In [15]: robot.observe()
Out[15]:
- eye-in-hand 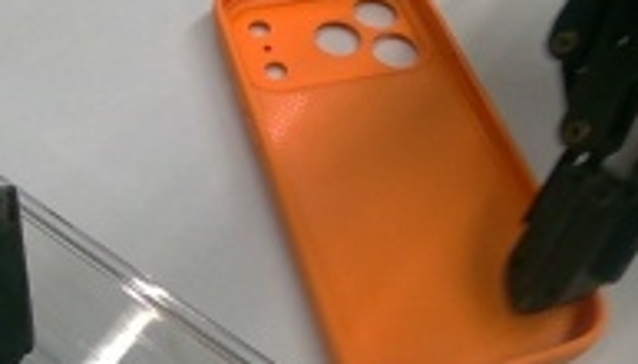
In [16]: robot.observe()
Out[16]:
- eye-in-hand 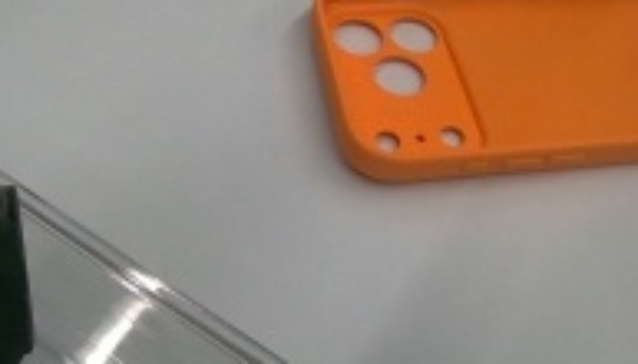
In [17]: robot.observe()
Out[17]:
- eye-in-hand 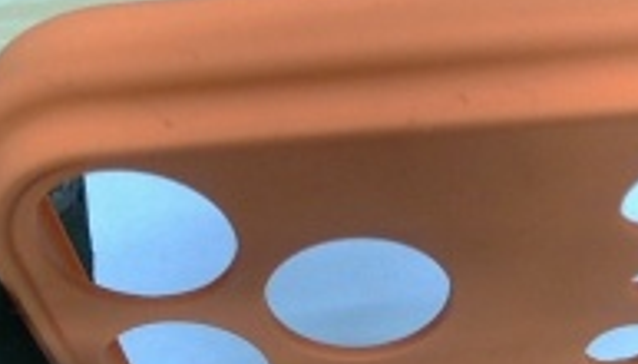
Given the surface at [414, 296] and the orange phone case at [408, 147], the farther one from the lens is the surface at [414, 296].
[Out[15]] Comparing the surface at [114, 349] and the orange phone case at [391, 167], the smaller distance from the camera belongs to the surface at [114, 349].
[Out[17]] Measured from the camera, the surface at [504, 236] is 2.4 in away.
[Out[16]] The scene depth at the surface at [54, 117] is 8.2 in.
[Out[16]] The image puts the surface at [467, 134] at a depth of 8.6 in.
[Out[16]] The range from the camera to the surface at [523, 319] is 7.4 in.
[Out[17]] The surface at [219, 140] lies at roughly 2.1 in from the camera.
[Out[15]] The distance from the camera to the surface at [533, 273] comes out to 7.1 in.
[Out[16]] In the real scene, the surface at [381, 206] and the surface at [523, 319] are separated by 1.9 in, point to point.
